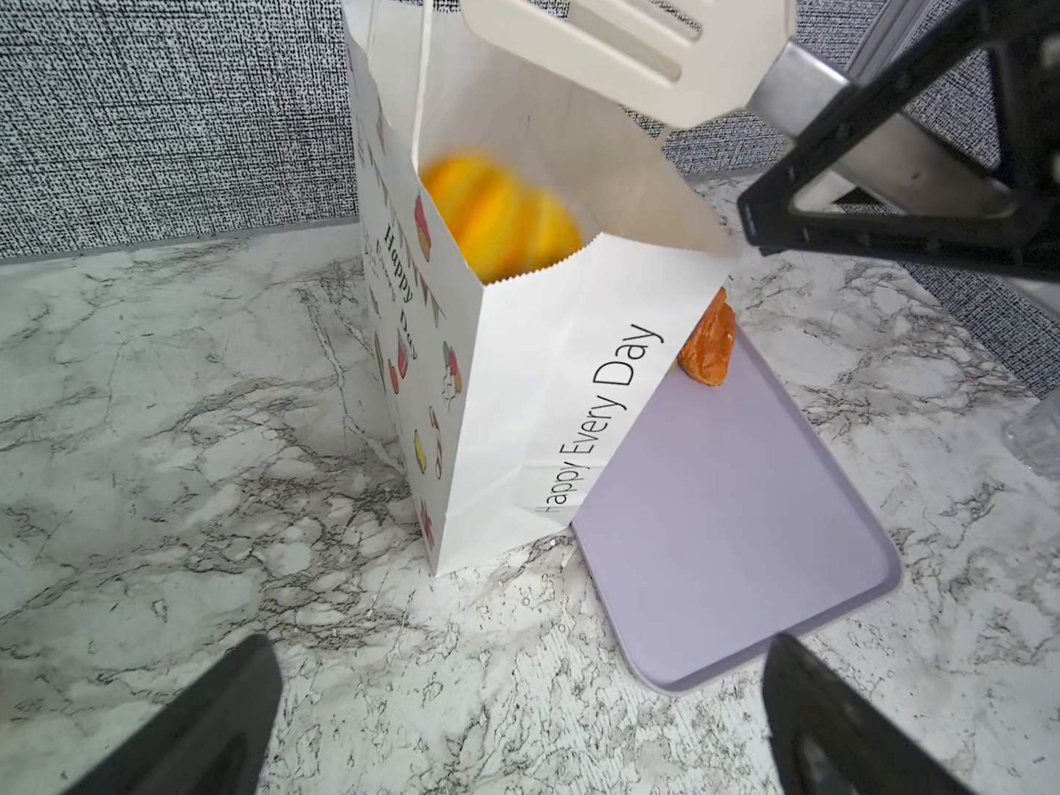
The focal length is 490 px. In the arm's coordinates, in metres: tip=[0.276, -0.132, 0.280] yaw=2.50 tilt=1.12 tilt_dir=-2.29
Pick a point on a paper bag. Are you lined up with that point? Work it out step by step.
Paper bag: at (551, 385)
Spot straight below the gripper: (442, 749)
Offset right in the image ≈ 0.031 m
Offset up in the image ≈ 0.119 m
Image right, in the arm's axes = (cos(yaw), sin(yaw)) = (cos(2.50), sin(2.50)) = (-0.801, 0.598)
Image up, in the arm's axes = (-sin(yaw), cos(yaw)) = (-0.598, -0.801)
Move = offset right · image right + offset up · image up = 0.031 · (-0.801, 0.598) + 0.119 · (-0.598, -0.801) = (-0.096, -0.077) m
Target = tip + move = (0.276, -0.132) + (-0.096, -0.077) = (0.180, -0.209) m
Distance to move = √((-0.096)² + (-0.077)²) = 0.123 m
Lined up (within 0.02 m)? 0.123 ≥ 0.02, so no
